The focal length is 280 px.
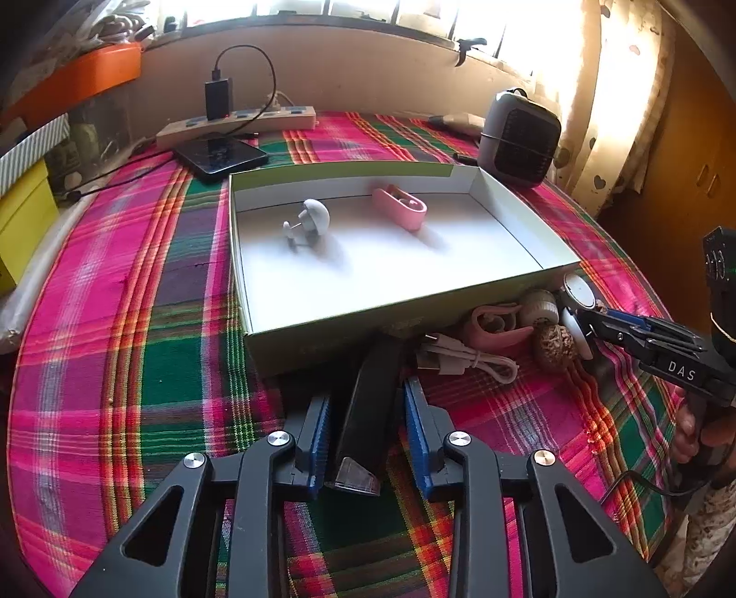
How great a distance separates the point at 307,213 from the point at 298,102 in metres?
0.446

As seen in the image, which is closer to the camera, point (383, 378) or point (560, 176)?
point (383, 378)

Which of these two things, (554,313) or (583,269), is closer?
(554,313)

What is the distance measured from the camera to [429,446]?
0.248ft

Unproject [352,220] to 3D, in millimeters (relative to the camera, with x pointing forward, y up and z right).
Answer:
(207, 71, -12)

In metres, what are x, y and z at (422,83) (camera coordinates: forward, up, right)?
(0.462, 0.503, 0.121)

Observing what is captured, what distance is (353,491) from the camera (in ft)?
0.273

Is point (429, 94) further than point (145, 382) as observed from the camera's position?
Yes

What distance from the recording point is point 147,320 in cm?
13.0

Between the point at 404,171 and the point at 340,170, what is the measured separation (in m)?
0.060

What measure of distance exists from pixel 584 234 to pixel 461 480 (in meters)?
0.399

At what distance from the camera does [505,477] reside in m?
0.064

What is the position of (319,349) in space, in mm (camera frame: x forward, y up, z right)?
(120, -16, -21)

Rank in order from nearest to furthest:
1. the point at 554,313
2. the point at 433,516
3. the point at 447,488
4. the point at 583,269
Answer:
the point at 447,488, the point at 433,516, the point at 554,313, the point at 583,269

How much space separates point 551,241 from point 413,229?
121mm

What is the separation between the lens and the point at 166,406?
0.345 feet

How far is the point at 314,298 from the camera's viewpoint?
0.156 meters

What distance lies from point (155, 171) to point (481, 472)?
0.398 m

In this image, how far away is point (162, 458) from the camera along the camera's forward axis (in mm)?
90

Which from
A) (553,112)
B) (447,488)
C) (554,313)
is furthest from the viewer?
(553,112)

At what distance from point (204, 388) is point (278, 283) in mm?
73

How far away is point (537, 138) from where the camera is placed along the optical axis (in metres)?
0.278

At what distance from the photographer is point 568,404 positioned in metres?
0.138
